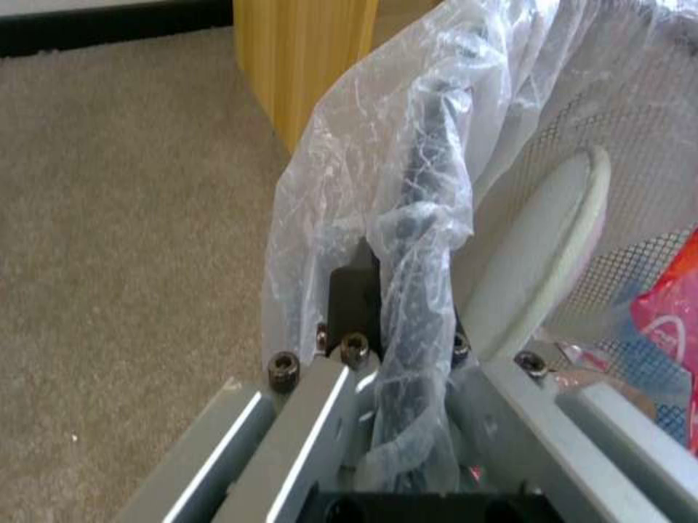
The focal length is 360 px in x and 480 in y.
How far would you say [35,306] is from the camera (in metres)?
0.419

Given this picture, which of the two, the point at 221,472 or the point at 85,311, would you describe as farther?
the point at 85,311

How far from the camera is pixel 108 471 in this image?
1.146 feet

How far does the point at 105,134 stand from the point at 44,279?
234 mm

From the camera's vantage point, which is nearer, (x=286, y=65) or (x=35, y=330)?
(x=35, y=330)

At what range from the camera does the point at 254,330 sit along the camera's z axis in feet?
1.501

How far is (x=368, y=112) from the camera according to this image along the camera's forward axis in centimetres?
14.2

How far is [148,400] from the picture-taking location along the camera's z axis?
39.0 centimetres

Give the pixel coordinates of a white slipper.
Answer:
(539, 246)

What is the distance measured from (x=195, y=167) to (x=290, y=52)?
0.211 m

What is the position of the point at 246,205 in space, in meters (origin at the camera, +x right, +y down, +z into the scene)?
(-0.162, -0.070, 0.564)

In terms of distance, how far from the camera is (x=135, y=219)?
51.0cm

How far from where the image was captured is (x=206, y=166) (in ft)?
1.940

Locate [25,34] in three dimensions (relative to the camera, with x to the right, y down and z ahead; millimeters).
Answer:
(-565, -302, 614)

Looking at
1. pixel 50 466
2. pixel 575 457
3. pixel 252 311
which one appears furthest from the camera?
pixel 252 311

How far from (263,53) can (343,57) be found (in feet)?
0.833

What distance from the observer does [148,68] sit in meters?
0.704

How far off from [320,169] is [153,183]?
0.500 meters
